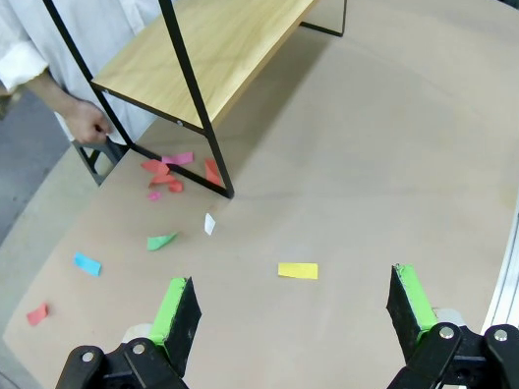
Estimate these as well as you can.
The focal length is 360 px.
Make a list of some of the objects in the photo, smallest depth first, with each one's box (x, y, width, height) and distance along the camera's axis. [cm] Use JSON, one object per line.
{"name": "red paper piece", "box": [27, 303, 21, 23], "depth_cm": 43.1}
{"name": "yellow paper piece", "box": [278, 263, 40, 17], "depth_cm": 44.7}
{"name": "blue paper piece", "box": [74, 252, 27, 25], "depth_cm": 46.7}
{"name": "green paper piece", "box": [147, 233, 30, 18], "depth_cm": 47.6}
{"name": "white paper piece", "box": [204, 213, 11, 23], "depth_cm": 48.7}
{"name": "red paper piece", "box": [169, 181, 15, 12], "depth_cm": 52.3}
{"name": "red paper piece", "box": [205, 158, 17, 28], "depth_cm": 53.2}
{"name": "red paper piece", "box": [150, 174, 26, 11], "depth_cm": 53.2}
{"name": "red paper piece", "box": [141, 160, 29, 15], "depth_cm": 54.2}
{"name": "pink paper piece", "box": [162, 152, 32, 13], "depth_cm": 55.0}

